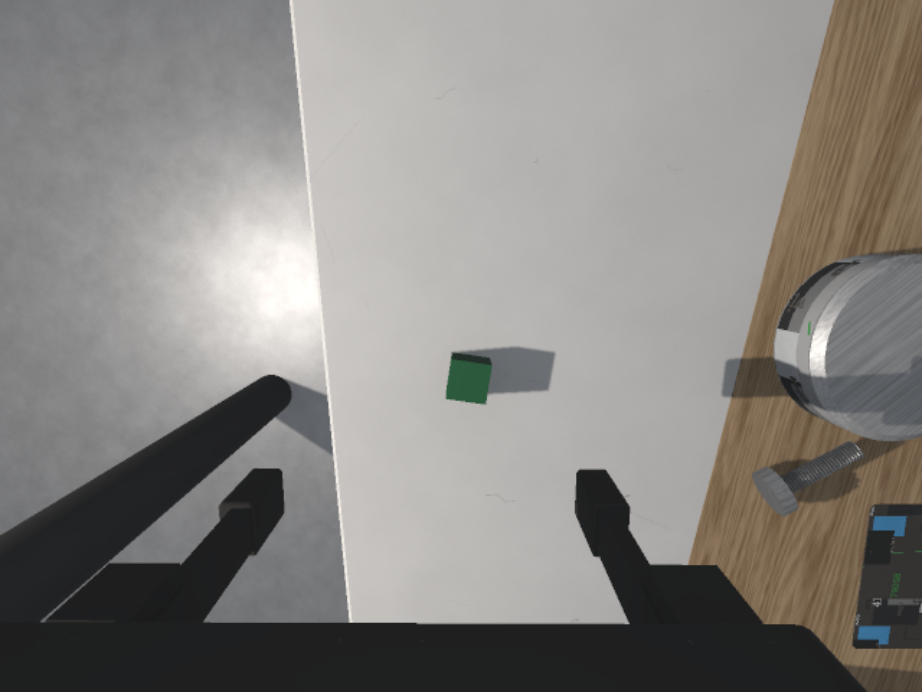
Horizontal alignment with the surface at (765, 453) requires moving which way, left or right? Right
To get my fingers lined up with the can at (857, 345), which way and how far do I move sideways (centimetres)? 18 centimetres to the right
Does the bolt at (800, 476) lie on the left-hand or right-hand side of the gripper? Right
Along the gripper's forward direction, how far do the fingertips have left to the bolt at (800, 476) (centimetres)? 9 centimetres
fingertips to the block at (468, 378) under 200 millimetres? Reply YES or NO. YES
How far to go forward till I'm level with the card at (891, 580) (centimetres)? 11 centimetres
